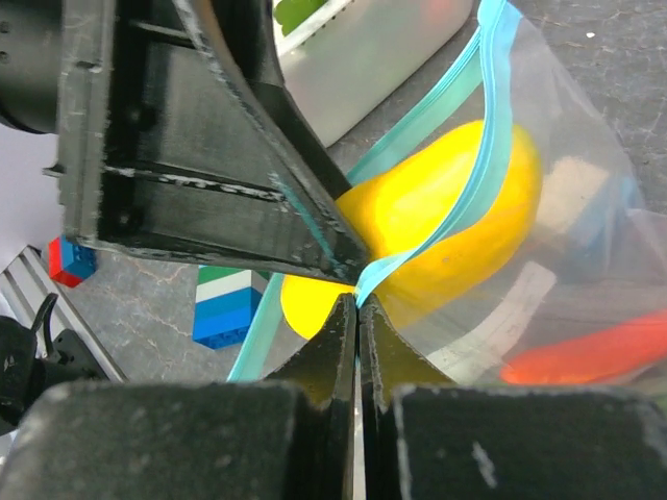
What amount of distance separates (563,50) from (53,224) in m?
0.714

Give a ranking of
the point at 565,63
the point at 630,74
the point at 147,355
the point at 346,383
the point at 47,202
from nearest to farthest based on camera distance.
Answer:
the point at 346,383, the point at 630,74, the point at 565,63, the point at 147,355, the point at 47,202

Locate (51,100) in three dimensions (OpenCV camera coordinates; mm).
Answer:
(-93, -50, 155)

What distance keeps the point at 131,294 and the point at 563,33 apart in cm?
55.2

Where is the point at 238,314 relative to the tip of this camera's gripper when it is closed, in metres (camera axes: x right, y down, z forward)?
(-0.094, 0.041, 0.266)

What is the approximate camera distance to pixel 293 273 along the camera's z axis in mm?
146

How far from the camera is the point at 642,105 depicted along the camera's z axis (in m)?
0.372

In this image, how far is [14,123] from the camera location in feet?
0.550

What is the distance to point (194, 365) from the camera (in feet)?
1.482

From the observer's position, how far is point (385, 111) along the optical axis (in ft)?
1.639

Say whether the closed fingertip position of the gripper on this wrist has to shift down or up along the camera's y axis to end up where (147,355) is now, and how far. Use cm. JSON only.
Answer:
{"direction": "down", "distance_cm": 9.4}

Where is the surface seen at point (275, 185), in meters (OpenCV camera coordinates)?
(-0.017, -0.020, 0.139)

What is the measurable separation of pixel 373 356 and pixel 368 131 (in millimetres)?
432

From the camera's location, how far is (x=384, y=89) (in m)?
0.484

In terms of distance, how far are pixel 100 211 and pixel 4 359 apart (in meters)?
0.347

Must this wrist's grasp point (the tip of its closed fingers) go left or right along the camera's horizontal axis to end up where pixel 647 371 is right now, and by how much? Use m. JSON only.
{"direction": "right", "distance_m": 0.187}

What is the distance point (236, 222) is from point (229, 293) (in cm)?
30.0

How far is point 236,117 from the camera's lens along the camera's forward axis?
134 mm

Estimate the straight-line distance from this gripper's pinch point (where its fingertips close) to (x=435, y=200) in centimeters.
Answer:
4.3

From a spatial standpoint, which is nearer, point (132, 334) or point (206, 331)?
point (206, 331)

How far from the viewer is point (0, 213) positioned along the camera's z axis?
64.6 cm

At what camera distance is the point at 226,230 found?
5.63 inches

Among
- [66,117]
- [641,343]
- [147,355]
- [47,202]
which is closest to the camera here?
[66,117]

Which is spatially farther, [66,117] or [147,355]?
[147,355]

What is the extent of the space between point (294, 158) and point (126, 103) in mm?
48

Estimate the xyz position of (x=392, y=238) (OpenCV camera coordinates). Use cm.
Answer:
(2.1, -0.4, 15.5)
